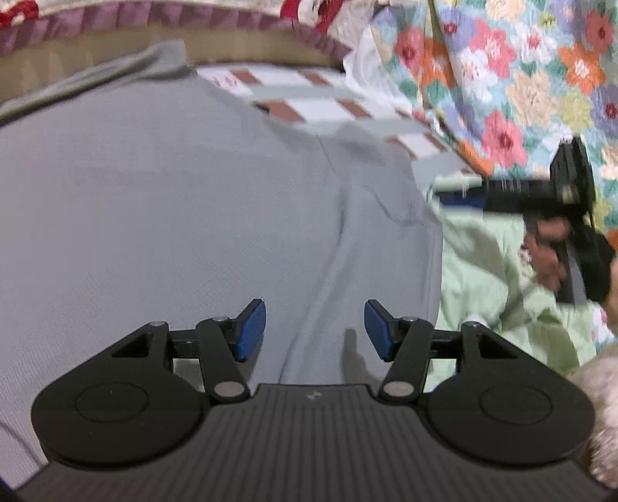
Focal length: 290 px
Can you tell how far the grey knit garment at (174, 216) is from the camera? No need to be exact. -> The depth is 0.24 meters.
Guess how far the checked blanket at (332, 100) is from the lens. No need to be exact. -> Estimated at 0.55 meters.
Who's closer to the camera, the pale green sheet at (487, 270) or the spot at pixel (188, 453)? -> The spot at pixel (188, 453), it seems.
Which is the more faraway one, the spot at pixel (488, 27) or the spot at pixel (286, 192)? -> The spot at pixel (488, 27) is more distant.
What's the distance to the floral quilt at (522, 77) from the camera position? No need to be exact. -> Somewhere near 0.52 meters.
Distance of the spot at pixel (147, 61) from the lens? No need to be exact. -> The spot at pixel (147, 61) sits about 0.35 meters away.
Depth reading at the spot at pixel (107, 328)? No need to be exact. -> 0.16 meters.
